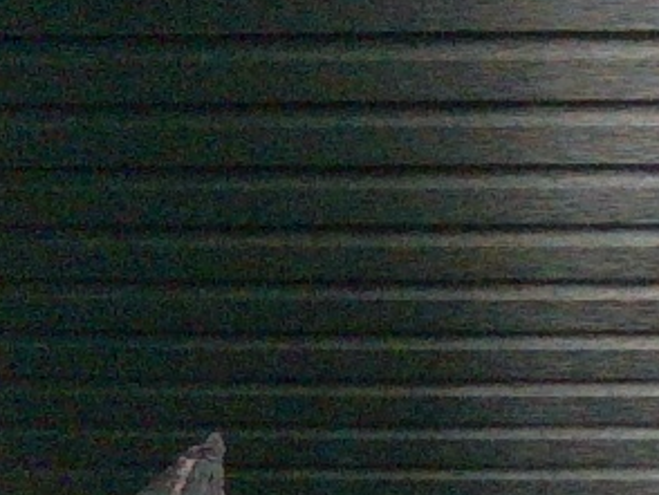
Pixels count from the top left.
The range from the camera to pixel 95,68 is 30.7cm.
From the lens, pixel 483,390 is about 34.8cm away.
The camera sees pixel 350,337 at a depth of 34.5cm.
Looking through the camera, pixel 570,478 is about 36.2cm away.
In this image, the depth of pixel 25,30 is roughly 30.5cm.
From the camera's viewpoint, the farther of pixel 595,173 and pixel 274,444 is pixel 274,444.
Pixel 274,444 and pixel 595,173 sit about 17.2cm from each other.
